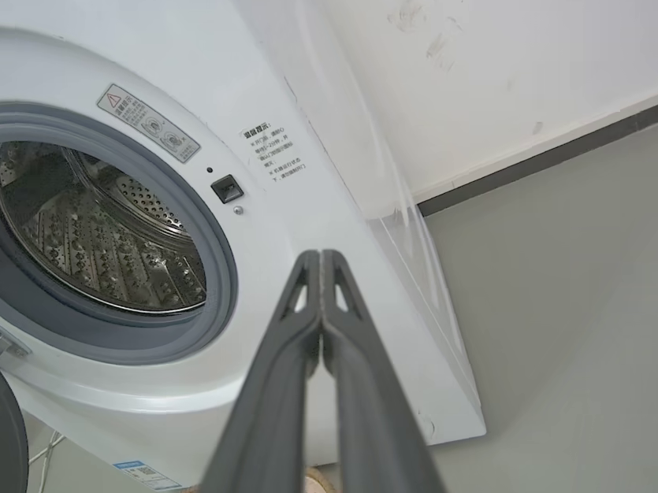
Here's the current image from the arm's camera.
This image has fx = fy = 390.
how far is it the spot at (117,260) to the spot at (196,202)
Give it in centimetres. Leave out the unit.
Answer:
48.6
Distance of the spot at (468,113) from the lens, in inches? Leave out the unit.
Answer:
34.1
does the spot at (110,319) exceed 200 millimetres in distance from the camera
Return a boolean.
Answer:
true
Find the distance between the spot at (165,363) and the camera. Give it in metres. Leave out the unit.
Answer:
0.501
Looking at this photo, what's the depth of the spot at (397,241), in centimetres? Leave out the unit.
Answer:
44.7
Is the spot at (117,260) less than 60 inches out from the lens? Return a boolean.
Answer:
true
